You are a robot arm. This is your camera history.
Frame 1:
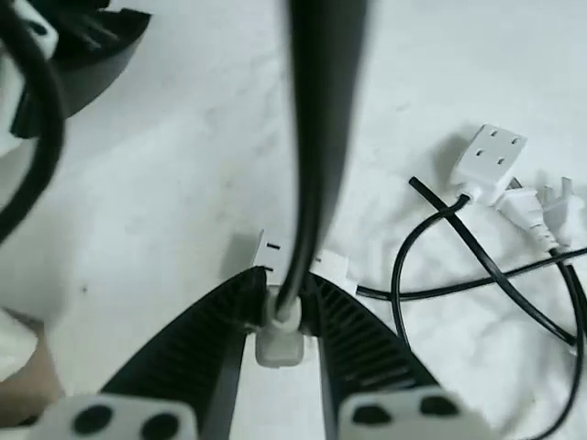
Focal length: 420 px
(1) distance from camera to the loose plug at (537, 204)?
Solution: Approximately 24.7 cm.
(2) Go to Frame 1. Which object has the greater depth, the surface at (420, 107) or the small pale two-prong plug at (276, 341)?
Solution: The surface at (420, 107).
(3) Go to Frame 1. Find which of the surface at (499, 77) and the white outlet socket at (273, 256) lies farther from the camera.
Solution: The surface at (499, 77).
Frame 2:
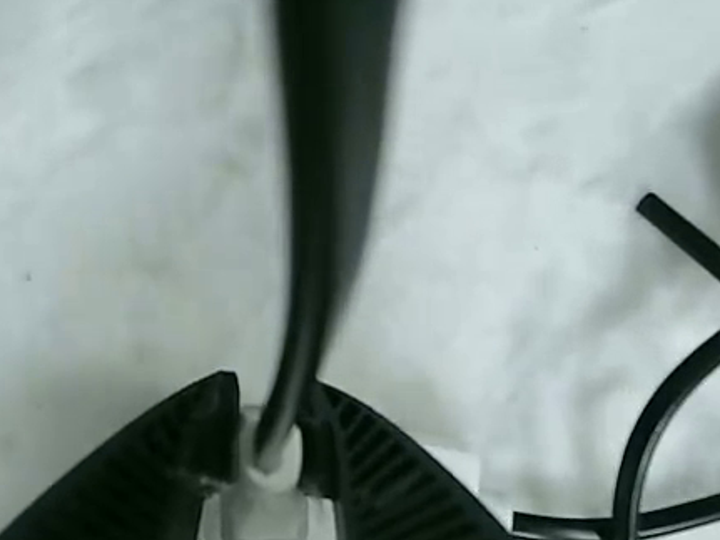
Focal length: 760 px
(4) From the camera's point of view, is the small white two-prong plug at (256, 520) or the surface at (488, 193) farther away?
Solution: The surface at (488, 193).
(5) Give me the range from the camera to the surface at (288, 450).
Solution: Approximately 11.6 cm.
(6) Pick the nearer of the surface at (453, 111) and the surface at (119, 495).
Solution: The surface at (119, 495).
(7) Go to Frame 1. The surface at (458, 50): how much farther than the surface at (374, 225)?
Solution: Approximately 5.6 cm.
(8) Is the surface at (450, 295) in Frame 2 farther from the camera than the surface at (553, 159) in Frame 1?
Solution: No.
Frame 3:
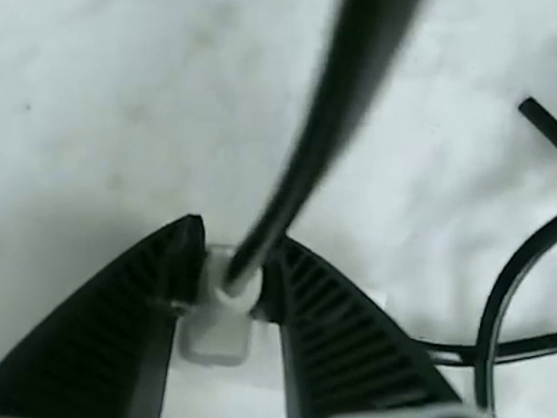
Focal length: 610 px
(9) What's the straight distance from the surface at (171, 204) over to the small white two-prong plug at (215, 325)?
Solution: Approximately 4.4 cm.
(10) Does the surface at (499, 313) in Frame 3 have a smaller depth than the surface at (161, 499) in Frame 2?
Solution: No.
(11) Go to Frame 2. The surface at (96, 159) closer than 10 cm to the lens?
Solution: No.
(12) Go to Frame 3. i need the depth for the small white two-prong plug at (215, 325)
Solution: Approximately 12.1 cm.
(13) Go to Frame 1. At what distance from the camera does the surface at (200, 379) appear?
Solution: Approximately 8.4 cm.
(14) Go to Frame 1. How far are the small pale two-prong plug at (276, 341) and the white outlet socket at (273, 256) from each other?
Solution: Approximately 11.0 cm.
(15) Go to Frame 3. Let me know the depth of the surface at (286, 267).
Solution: Approximately 11.8 cm.
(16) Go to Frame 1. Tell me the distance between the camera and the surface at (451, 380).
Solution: Approximately 20.9 cm.
